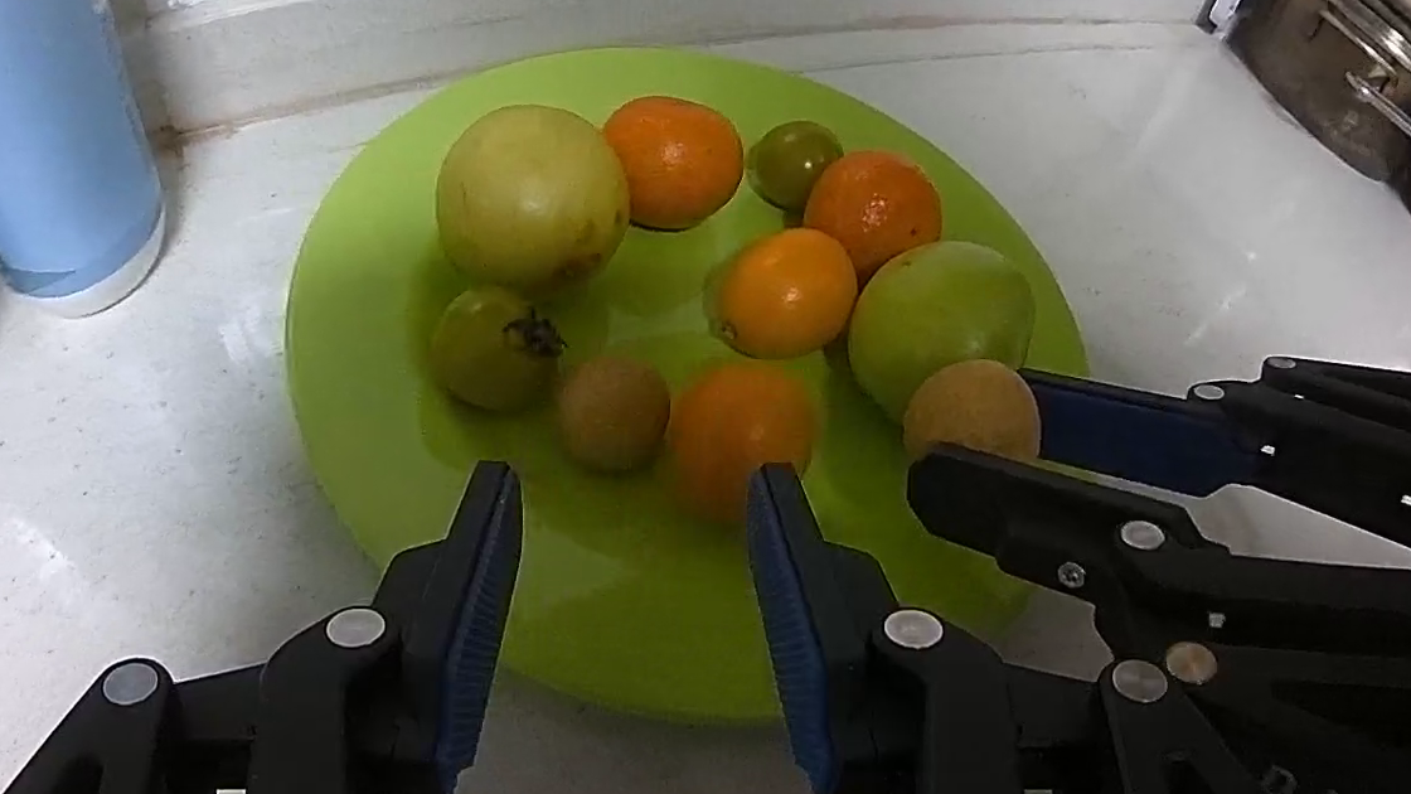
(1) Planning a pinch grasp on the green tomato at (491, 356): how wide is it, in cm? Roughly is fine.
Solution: roughly 3 centimeters
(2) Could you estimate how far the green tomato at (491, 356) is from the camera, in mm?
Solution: roughly 164 millimeters
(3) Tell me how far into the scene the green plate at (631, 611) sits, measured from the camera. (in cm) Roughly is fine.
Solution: roughly 15 centimeters
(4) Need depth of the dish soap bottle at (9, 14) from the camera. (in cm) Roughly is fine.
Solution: roughly 12 centimeters
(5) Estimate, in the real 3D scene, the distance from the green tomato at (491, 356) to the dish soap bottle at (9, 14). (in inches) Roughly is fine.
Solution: roughly 5 inches
